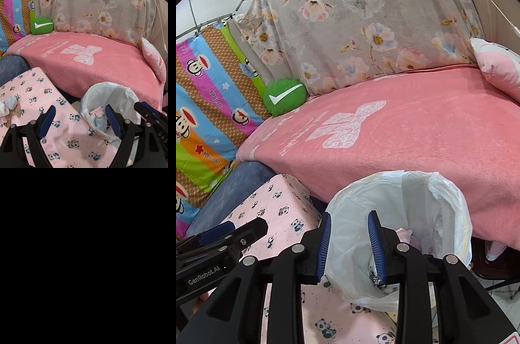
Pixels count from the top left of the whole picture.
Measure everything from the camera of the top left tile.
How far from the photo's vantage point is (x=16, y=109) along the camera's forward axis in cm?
21.9

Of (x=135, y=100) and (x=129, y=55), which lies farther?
(x=129, y=55)

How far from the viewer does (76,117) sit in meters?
0.25

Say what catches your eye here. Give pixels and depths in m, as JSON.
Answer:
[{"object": "panda-print tabletop", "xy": [55, 129], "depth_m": 0.212}, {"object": "lined trash bin", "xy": [129, 93], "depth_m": 0.318}]

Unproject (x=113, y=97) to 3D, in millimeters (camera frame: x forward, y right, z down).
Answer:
(385, 154, 69)

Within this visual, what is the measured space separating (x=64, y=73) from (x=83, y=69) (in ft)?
0.38

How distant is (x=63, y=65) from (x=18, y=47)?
0.63 meters

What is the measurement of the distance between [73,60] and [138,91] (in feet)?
1.18

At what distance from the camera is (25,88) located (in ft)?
0.99

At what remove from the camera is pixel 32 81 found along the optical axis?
0.33 meters

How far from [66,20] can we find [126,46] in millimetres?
779

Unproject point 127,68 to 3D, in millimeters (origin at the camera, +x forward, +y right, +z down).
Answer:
(404, 251, -86)

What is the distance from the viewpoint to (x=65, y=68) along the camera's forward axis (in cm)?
39.9

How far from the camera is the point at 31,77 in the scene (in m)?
0.35

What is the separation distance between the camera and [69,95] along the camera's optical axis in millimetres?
537

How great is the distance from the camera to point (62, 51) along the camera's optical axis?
0.45 meters

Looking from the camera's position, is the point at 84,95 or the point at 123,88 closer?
the point at 84,95

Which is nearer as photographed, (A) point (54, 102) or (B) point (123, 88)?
(A) point (54, 102)
